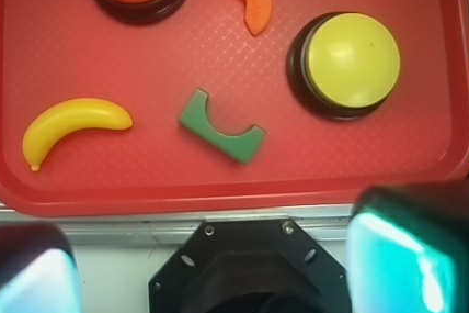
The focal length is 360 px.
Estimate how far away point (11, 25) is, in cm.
29.5
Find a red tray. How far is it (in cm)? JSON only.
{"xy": [214, 187], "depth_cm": 28.5}
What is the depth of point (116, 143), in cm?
28.8
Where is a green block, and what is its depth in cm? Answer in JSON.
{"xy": [217, 138], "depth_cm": 26.5}
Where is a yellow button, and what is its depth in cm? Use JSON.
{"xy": [354, 62], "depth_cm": 26.2}
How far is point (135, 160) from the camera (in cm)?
28.8
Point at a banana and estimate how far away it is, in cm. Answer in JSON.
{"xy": [72, 124], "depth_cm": 26.8}
